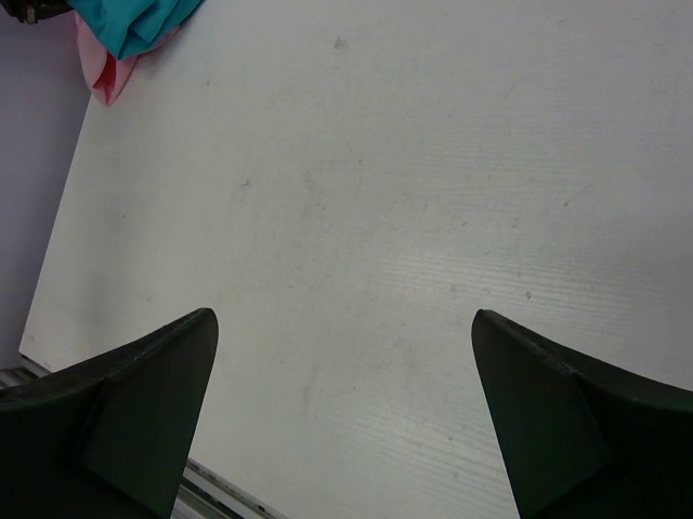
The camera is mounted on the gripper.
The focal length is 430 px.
How far away from the viewer does the spot at pixel (x=154, y=117) sit? -> The estimated depth of the spot at pixel (x=154, y=117) from the camera is 56.9 centimetres.
I need to know which of the spot at pixel (x=554, y=35) and the spot at pixel (x=571, y=477) is farther from the camera. -> In this photo, of the spot at pixel (x=554, y=35) and the spot at pixel (x=571, y=477), the more distant one is the spot at pixel (x=554, y=35).
Estimate the camera's range to the spot at pixel (x=567, y=307). -> The depth of the spot at pixel (x=567, y=307) is 27.6 centimetres.
How far away does the spot at pixel (x=110, y=353) sit from the point where this was shot? -> In this image, the depth of the spot at pixel (x=110, y=353) is roughly 10.1 centimetres.
At what distance from the camera does the spot at pixel (x=401, y=385) appear? -> Relative to the camera, the spot at pixel (x=401, y=385) sits at a depth of 32.4 centimetres.
